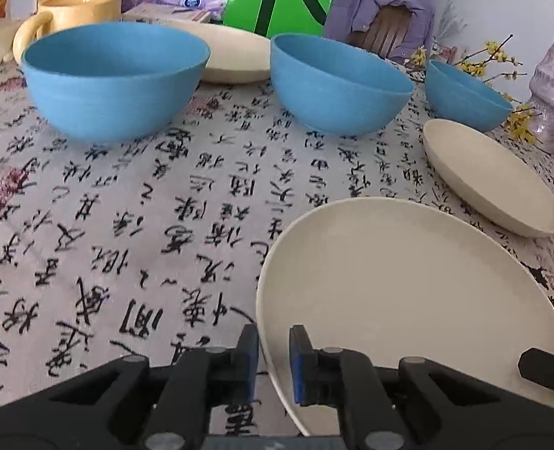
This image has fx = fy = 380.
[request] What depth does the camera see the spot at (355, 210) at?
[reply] 22.8 cm
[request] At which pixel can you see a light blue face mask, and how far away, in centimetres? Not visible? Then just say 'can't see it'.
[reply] can't see it
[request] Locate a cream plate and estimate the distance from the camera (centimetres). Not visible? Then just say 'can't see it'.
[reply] (408, 288), 21.6 cm
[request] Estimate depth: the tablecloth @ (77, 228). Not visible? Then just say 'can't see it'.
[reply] 20.2 cm
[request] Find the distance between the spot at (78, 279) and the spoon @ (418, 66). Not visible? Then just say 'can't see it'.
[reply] can't see it
